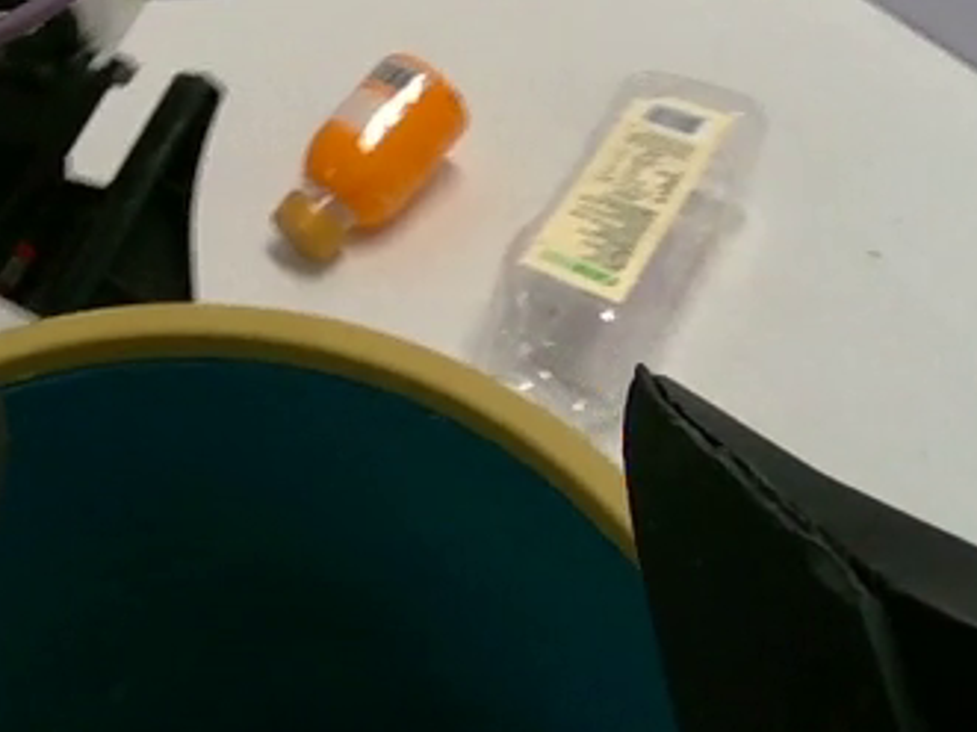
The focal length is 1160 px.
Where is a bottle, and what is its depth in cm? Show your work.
Location: (382, 146)
Endpoints: (292, 248), (441, 77)
Apparent span = √((441 - 292)² + (248 - 77)²) = 227 px
Actual span ≈ 12.4 cm
Depth = focal length · actual span / apparent span = 1160 · 12.4 / 227 = 63.4 cm
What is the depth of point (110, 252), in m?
0.384
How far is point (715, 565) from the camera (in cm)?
11.1
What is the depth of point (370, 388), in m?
0.267
